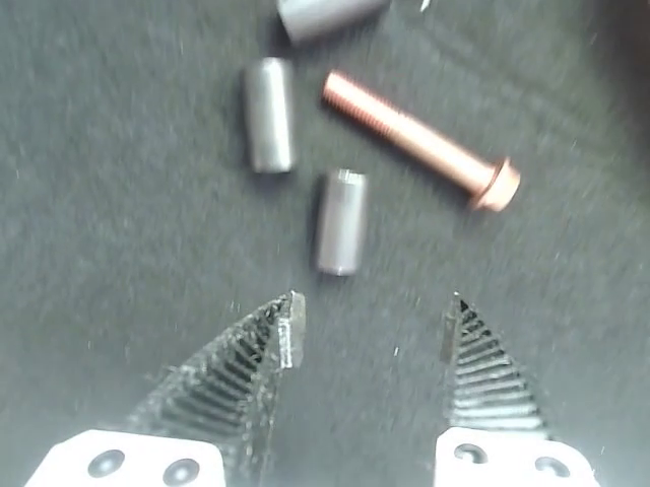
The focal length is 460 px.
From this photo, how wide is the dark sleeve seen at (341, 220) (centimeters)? About 1.9 centimeters.
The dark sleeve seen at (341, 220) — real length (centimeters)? Roughly 4.2 centimeters.
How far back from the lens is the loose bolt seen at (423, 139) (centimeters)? 16.5 centimeters or so.
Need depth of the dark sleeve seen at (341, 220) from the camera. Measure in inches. The depth is 7.0 inches.
